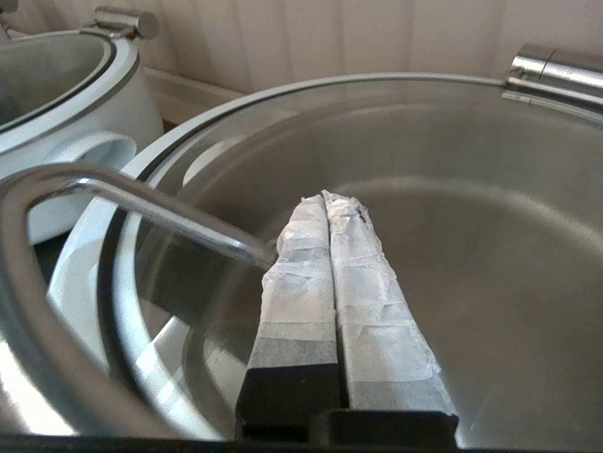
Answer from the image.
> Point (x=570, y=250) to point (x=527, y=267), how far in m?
They're about 0.026 meters apart.
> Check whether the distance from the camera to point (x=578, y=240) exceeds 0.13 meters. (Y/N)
Y.
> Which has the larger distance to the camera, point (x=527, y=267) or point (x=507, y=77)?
Point (x=507, y=77) sits farther back.
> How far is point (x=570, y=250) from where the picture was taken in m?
Close to 0.251 meters.
